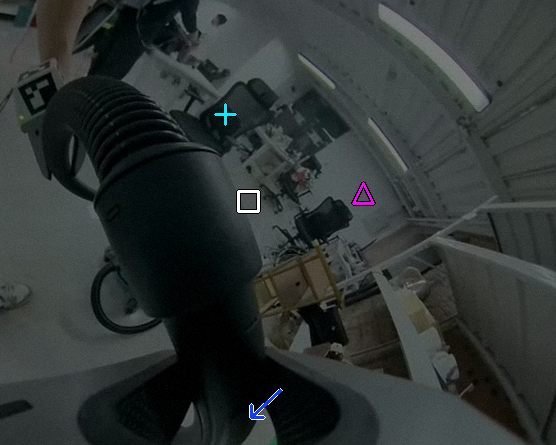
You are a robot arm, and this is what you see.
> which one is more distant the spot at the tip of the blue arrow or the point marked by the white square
The point marked by the white square.
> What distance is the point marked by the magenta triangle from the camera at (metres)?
~5.31 m.
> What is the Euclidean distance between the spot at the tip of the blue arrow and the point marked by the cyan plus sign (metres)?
~2.11 m.
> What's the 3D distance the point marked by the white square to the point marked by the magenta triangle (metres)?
~3.66 m.
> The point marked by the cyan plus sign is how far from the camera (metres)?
~1.78 m.
